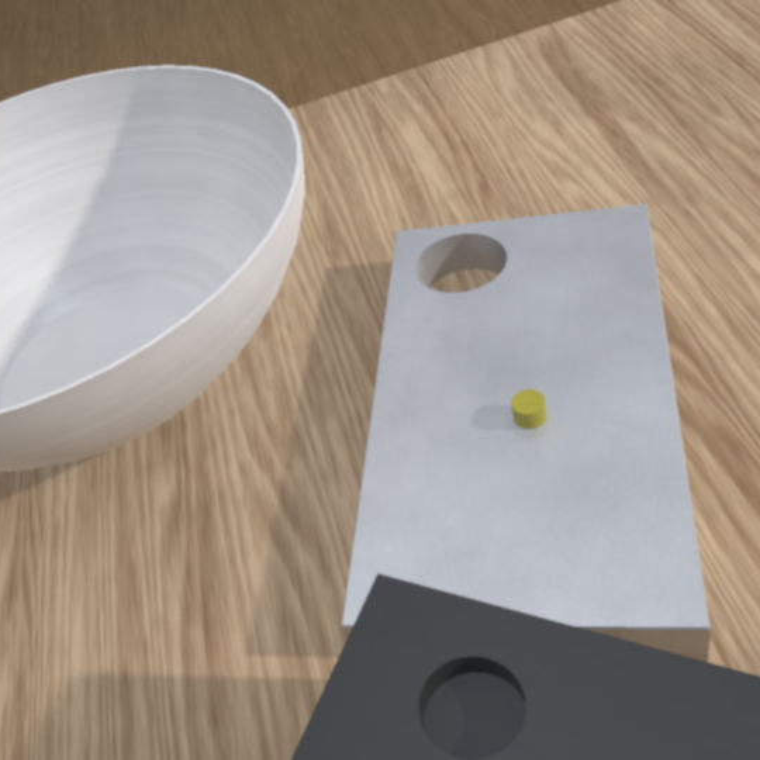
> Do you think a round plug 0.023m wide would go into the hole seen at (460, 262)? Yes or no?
yes
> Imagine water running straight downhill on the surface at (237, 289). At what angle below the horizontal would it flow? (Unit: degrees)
around 82 degrees
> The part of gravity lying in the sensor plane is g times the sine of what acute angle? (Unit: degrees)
around 46 degrees
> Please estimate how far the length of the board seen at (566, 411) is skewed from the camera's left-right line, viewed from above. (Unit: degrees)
around 84 degrees
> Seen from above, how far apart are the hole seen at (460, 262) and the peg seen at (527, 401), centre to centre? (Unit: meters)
around 0.084m
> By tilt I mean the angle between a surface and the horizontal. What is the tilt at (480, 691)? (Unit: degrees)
around 0 degrees
